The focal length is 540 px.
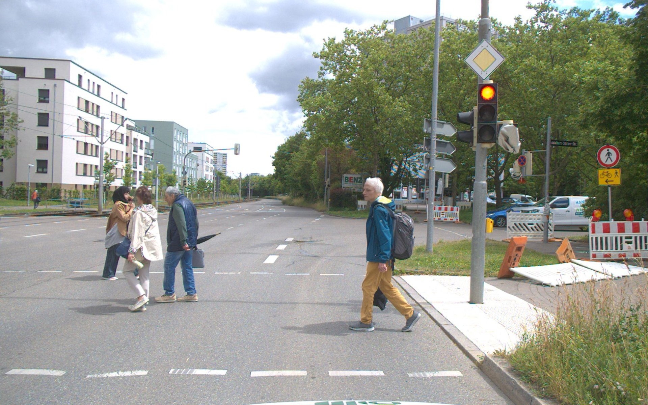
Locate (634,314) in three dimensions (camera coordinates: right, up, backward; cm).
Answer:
(253, -91, -452)

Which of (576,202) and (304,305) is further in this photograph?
(576,202)

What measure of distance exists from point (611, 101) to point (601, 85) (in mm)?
635

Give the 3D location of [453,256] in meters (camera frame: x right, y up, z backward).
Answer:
(3.03, -1.33, -13.30)

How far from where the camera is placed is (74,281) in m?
9.63

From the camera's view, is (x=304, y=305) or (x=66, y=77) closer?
(x=304, y=305)

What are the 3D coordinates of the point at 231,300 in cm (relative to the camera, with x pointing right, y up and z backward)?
(-145, -143, -807)

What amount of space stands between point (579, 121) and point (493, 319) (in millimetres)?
12361

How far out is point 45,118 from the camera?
230 ft

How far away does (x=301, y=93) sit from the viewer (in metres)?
44.1

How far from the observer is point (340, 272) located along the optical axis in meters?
11.2

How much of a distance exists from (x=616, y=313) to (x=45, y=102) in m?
77.4

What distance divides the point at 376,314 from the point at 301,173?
6502cm

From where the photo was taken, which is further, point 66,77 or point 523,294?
point 66,77

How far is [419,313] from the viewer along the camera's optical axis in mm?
6439

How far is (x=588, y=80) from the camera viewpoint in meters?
18.9

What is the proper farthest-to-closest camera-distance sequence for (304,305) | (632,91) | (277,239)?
1. (277,239)
2. (632,91)
3. (304,305)

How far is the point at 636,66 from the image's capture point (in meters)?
16.2

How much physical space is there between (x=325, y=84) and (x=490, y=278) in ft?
115

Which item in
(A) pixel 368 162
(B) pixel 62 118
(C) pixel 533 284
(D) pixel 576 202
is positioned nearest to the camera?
(C) pixel 533 284

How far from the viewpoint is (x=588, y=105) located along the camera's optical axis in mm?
16711

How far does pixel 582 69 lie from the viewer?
1999 centimetres

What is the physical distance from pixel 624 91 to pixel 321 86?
1216 inches
